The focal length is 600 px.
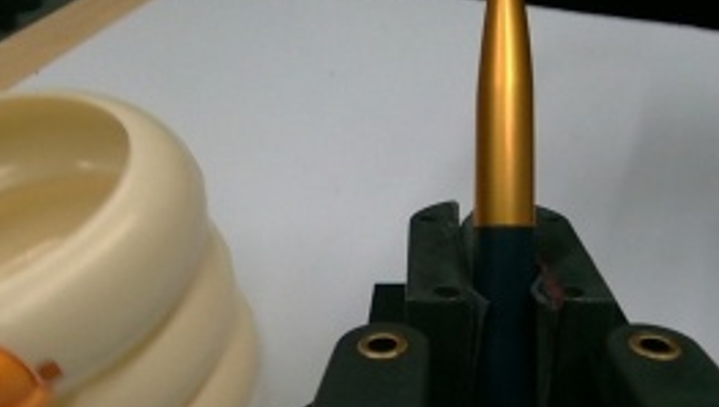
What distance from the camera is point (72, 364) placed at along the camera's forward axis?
136mm

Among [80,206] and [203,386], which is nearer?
[203,386]

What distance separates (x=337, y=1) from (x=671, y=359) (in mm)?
426

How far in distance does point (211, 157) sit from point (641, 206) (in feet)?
0.707

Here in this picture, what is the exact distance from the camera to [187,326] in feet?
0.536

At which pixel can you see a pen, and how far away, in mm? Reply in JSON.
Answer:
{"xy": [504, 129], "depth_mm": 84}

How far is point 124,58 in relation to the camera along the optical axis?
1.313 feet

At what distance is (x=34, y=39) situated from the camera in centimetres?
47.8

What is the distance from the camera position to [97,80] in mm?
382

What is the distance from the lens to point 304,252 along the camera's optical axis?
0.866ft

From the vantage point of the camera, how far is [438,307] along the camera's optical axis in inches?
2.92

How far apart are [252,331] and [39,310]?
0.094 metres

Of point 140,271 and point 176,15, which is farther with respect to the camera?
point 176,15

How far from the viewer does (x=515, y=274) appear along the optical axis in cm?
8.1

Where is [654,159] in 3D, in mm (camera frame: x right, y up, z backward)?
(152, 23, -290)

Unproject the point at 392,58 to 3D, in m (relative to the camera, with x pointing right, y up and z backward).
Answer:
(0.022, 0.092, -0.380)

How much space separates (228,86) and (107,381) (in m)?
0.246

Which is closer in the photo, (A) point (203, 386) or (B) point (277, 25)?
(A) point (203, 386)
